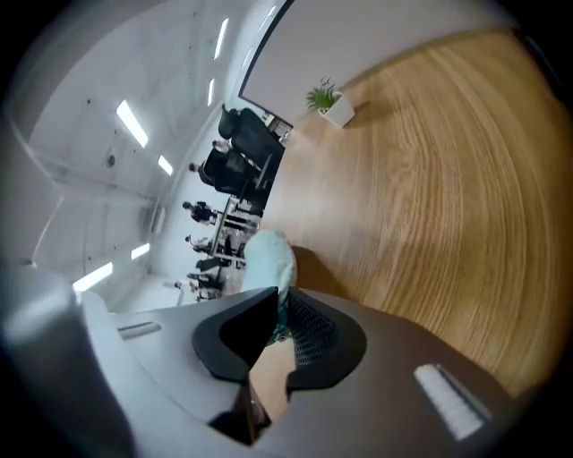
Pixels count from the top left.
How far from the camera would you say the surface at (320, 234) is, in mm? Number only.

201

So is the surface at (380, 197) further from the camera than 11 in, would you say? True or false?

False

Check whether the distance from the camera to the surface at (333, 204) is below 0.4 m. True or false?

True

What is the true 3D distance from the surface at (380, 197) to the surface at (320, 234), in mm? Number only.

98

